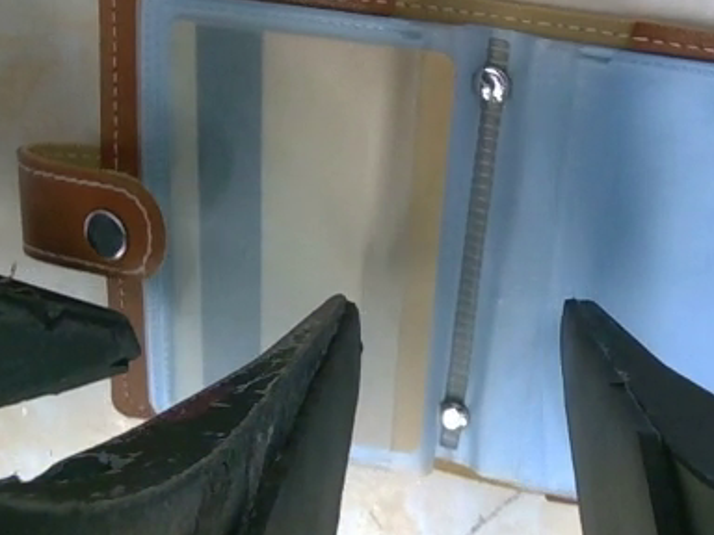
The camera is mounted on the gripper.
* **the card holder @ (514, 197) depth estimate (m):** 0.158
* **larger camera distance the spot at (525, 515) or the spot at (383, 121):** spot at (525, 515)
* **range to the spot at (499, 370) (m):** 0.174
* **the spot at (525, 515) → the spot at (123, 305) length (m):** 0.104
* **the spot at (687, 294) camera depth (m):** 0.156
